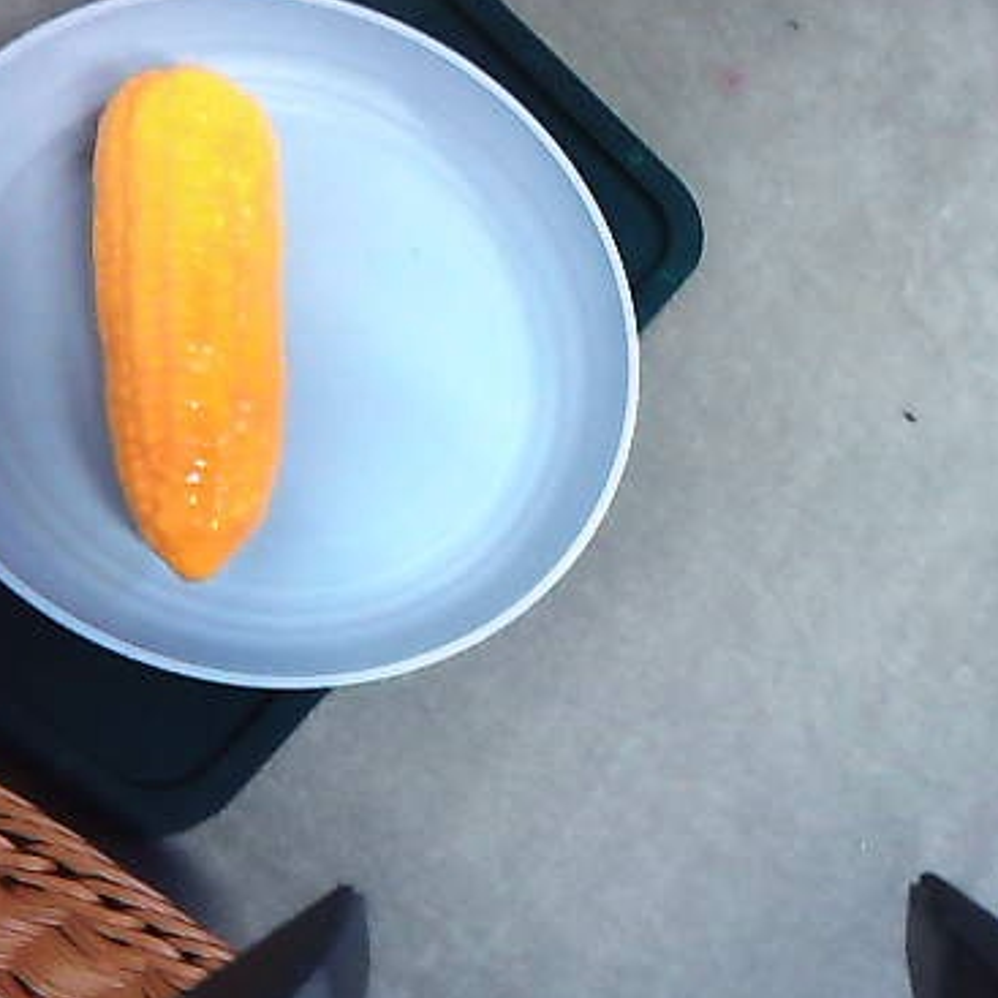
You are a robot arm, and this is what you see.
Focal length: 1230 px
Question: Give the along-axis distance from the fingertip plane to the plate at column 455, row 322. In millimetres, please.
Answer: Approximately 286mm.

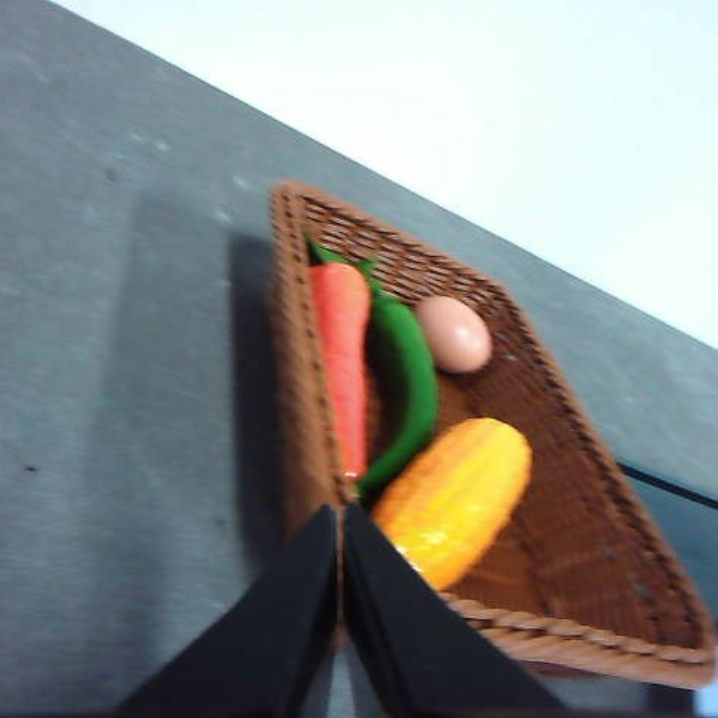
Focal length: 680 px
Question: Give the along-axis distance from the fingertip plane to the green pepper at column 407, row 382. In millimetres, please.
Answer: Approximately 235mm.

